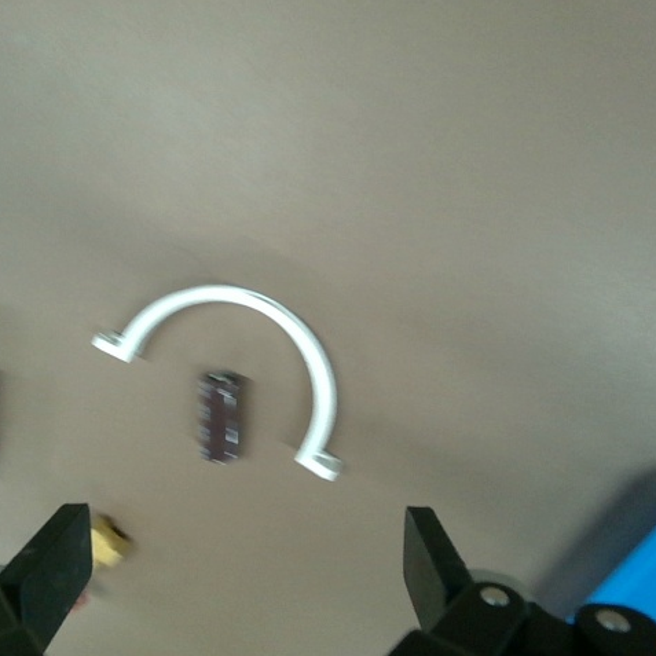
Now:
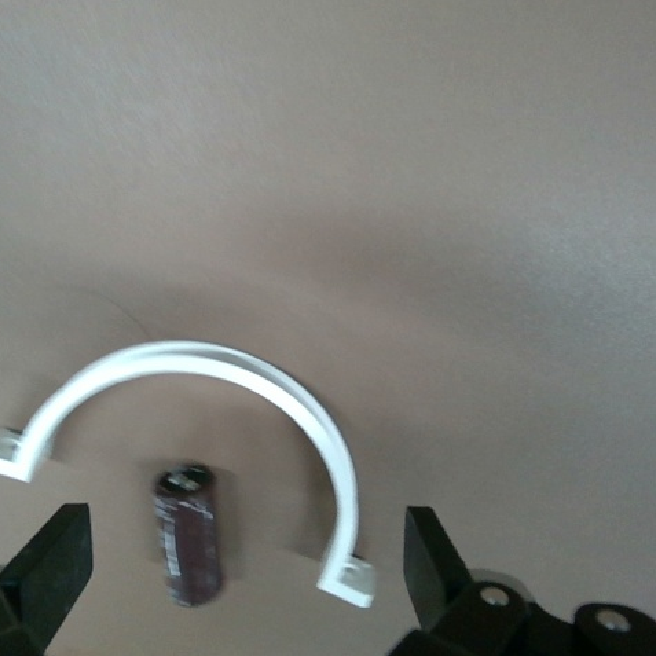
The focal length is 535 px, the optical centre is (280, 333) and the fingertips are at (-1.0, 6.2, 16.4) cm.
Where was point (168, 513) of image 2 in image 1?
[207, 393]
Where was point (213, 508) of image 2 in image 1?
[237, 398]
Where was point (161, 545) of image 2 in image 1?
[199, 414]
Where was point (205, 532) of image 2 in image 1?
[229, 413]
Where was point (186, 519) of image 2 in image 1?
[218, 400]
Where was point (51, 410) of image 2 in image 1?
[143, 321]
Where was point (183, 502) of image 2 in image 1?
[218, 389]
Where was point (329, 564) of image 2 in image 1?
[304, 448]
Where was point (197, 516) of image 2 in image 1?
[225, 400]
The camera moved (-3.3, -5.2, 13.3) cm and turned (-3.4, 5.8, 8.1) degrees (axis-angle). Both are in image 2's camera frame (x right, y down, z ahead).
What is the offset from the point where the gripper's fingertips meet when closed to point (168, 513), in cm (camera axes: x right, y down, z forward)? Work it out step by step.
Same point in image 1: (207, 393)
Lens distortion: small
Corrected for the turn = (207, 393) rotated by (3.4, -5.8, -8.1) degrees = (159, 376)
Parallax in y = 376 - 513 = -137 px
Pixels from centre = 376 - 333 = 43 px
Depth = (focal length · move down - pixels from centre · move ahead) / parallax = (535 · (-5.2) - 43 · 13.3) / (-137) = (-2782 - 571.9) / (-137) = -3353.9 / (-137) = 24.5 cm
Right of the camera = (x - centre x) · depth / focal length = (168 - 280) · 24.5 / 535 = -5.1 cm
Down from the camera = (y - centre y) · depth / focal length = (513 - 333) · 24.5 / 535 = 8.2 cm
Offset = (right, down, depth) - fingertips = (-5.1, 8.2, 24.5) - (-1.0, 6.2, 16.4) = (-4.1, 2.0, 8.1) cm
Between the fingers? no
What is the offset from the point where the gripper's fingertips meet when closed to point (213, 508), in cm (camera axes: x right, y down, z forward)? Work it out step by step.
Same point in image 1: (237, 398)
Lens distortion: small
Corrected for the turn = (237, 398) rotated by (3.4, -5.8, -8.1) degrees = (190, 376)
Parallax in y = 376 - 508 = -132 px
Pixels from centre = 376 - 333 = 43 px
Depth = (focal length · move down - pixels from centre · move ahead) / parallax = (535 · (-5.2) - 43 · 13.3) / (-132) = (-2782 - 571.9) / (-132) = -3353.9 / (-132) = 25.4 cm
Right of the camera = (x - centre x) · depth / focal length = (213 - 280) · 25.4 / 535 = -3.2 cm
Down from the camera = (y - centre y) · depth / focal length = (508 - 333) · 25.4 / 535 = 8.3 cm
Offset = (right, down, depth) - fingertips = (-3.2, 8.3, 25.4) - (-1.0, 6.2, 16.4) = (-2.2, 2.1, 9.0) cm
Between the fingers? no
